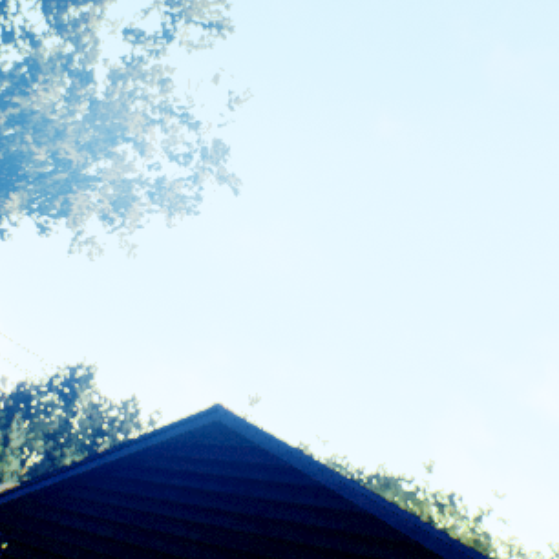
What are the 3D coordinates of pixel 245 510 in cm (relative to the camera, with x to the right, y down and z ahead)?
(-53, 314, 859)

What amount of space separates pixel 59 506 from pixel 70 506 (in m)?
0.34

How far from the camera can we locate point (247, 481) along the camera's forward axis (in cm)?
884

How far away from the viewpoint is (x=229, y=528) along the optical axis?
28.2 ft

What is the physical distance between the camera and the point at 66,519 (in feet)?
35.2

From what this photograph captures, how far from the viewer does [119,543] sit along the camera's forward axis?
380 inches

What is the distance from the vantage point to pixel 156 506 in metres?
9.62

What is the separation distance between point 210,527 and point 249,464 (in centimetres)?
98

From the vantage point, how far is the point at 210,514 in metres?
8.91

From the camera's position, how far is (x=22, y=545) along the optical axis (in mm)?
11087

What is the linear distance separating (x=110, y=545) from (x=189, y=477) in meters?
1.73

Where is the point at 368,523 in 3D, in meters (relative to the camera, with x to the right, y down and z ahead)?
(0.98, 2.81, 7.46)

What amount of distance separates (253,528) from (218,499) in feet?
2.72

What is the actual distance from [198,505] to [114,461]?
1.85m

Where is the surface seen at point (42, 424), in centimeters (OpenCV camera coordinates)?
(-3214, 1912, 7880)

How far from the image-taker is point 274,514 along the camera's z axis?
827 centimetres

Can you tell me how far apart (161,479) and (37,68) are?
956cm

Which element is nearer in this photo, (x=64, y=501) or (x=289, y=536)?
(x=289, y=536)

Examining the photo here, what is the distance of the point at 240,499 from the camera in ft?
28.7
